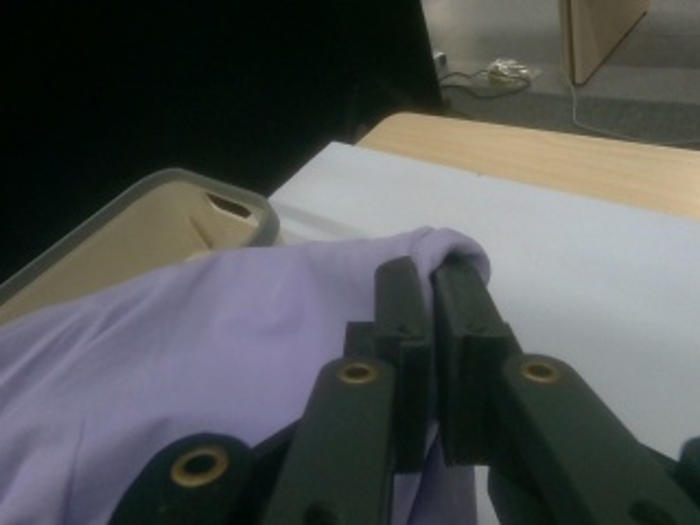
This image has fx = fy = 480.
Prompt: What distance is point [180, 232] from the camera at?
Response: 46.7 centimetres

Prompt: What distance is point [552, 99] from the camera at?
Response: 161.3 centimetres

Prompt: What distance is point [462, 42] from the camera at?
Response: 217.3 centimetres

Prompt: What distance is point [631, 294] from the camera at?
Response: 27.9 centimetres

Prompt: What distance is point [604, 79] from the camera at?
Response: 158.1 centimetres

